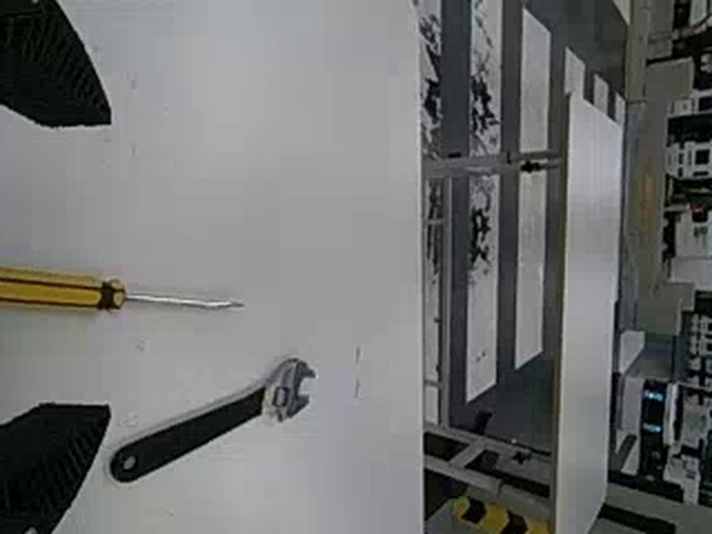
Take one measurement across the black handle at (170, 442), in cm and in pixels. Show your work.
Physical size: about 13.1 cm
Edges: (111, 472), (264, 396)
Apparent size = sqrt((264 - 111)^2 + (472 - 396)^2) = 171 px
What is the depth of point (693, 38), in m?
5.846
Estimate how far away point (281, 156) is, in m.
0.411
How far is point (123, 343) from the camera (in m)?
0.314
